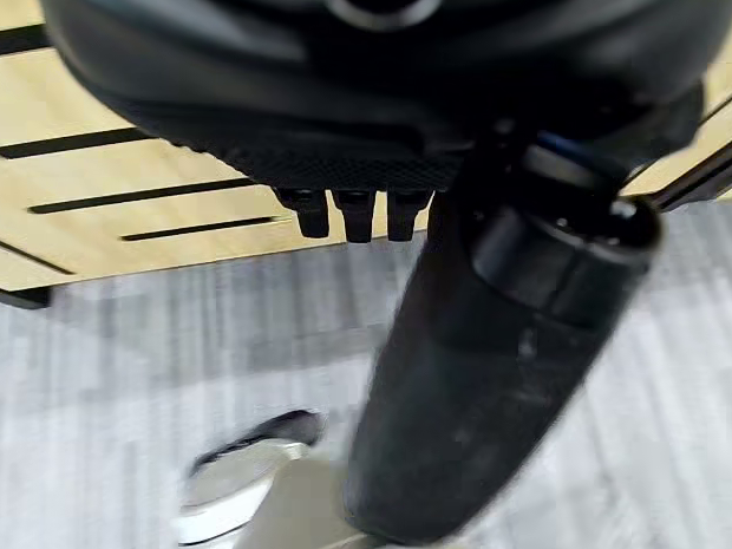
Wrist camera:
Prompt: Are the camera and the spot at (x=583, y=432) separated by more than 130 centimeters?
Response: No.

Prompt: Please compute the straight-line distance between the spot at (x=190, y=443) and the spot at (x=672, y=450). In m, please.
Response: 0.883 meters.

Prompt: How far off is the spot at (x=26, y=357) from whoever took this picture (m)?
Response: 0.689 meters.

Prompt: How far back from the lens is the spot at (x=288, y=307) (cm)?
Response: 69.0 centimeters.

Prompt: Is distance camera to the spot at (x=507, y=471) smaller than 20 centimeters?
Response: Yes.

